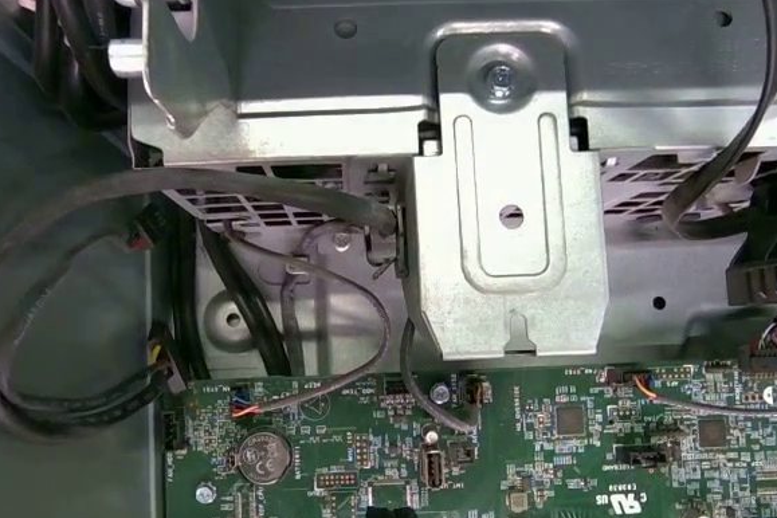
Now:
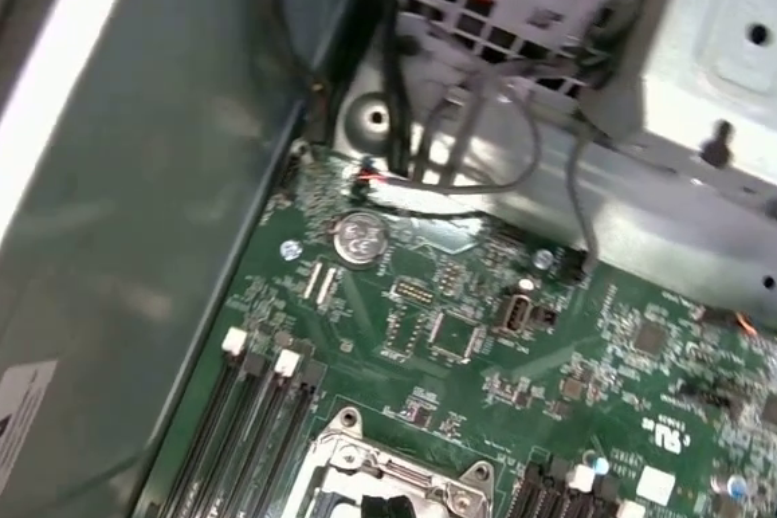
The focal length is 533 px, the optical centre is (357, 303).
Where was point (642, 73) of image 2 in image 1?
[420, 304]
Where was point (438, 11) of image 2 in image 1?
[236, 218]
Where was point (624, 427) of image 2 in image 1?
[582, 512]
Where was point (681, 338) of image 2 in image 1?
[598, 406]
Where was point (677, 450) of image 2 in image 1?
[638, 510]
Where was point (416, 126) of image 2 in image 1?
[273, 306]
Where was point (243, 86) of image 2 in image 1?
[67, 458]
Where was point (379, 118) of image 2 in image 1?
[234, 319]
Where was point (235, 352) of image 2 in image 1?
out of view
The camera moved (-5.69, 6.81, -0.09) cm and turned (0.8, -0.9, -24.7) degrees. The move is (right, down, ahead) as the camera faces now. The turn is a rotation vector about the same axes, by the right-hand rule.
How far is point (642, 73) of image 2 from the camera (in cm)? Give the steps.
Match in image 1: (420, 304)
Lens distortion: small
With the camera's turn undone = (420, 304) rotated by (-0.8, 0.9, 24.7) degrees = (420, 339)
Disparity in y = 339 − 73 = 266 px
Pixels from centre = 339 − 303 = 36 px
Depth = (focal length × move down − pixels from centre × move ahead) ÷ disparity = (533 × 6.81 − 36 × (-0.09)) ÷ 266 = (3629.73 − (-3.24)) ÷ 266 = 3632.97 ÷ 266 = 13.7 cm
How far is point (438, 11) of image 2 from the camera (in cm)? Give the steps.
Match in image 1: (236, 218)
Lens distortion: small
With the camera's turn undone = (236, 218) rotated by (-0.8, 0.9, 24.7) degrees = (290, 185)
Disparity in y = 185 − 11 = 174 px
Pixels from centre = 185 − 303 = -118 px
Depth = (focal length × move down − pixels from centre × move ahead) ÷ disparity = (533 × 6.81 − (-118) × (-0.09)) ÷ 174 = (3629.73 − 10.62) ÷ 174 = 3619.11 ÷ 174 = 20.8 cm
